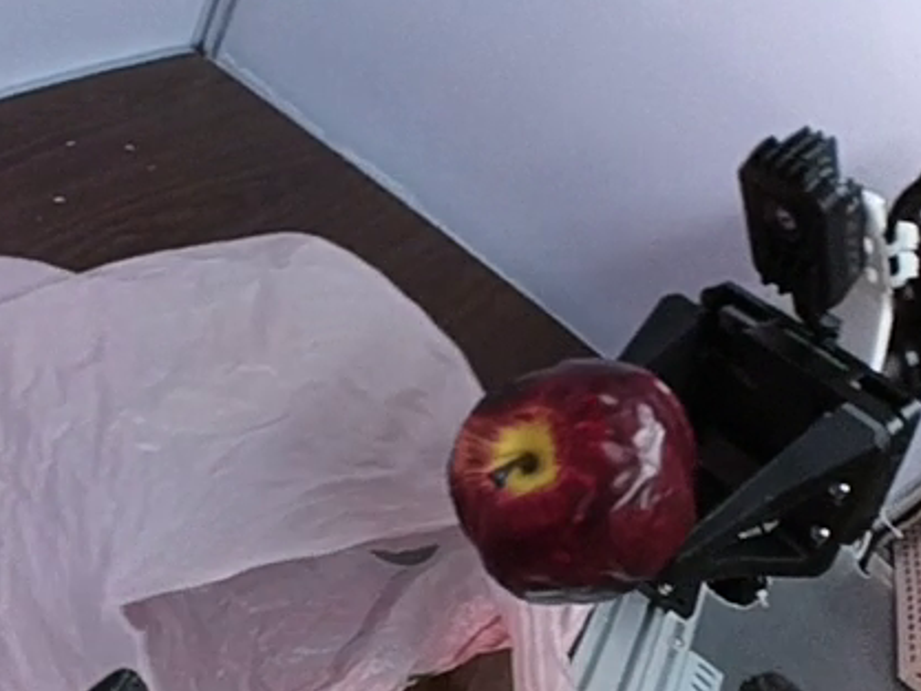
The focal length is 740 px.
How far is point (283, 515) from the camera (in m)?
0.241
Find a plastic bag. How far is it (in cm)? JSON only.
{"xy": [177, 453], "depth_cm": 24.0}
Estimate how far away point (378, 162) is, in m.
0.858
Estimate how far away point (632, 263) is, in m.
0.767
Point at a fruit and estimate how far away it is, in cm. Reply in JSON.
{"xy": [575, 458], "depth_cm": 18.0}
